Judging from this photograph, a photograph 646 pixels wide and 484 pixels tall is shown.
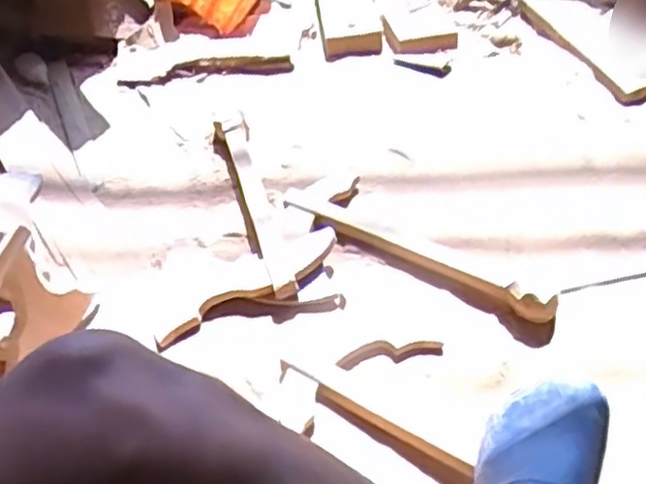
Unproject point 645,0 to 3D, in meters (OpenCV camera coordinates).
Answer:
(0.554, -0.415, 1.234)

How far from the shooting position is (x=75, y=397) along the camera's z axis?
325 mm

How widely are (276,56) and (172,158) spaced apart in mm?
266

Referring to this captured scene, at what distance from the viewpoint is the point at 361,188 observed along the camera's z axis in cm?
100.5

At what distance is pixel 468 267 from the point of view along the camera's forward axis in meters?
0.891

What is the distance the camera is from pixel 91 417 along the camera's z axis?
32.2 cm

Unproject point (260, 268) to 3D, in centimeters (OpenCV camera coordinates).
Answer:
(-7.9, 3.3, 90.0)

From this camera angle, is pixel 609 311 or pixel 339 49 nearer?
pixel 609 311

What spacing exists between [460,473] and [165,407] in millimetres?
465

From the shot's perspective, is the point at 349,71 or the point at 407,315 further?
the point at 349,71

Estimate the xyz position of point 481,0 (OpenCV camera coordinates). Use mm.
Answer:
(286, -436, 1296)

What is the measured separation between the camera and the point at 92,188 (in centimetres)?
102.8

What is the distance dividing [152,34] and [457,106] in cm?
53.5

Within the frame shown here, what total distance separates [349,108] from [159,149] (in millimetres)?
299

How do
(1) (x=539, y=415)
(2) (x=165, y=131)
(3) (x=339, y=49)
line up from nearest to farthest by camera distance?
(1) (x=539, y=415) → (2) (x=165, y=131) → (3) (x=339, y=49)

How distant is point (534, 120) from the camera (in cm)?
107.9

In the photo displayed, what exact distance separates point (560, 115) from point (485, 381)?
0.463 metres

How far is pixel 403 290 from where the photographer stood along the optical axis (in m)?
0.879

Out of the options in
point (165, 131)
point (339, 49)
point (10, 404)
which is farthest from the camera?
point (339, 49)

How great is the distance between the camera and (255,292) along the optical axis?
2.875 ft

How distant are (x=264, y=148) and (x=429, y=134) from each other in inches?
9.75

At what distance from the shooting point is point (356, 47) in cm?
123.5

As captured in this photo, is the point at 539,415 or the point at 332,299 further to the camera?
the point at 332,299
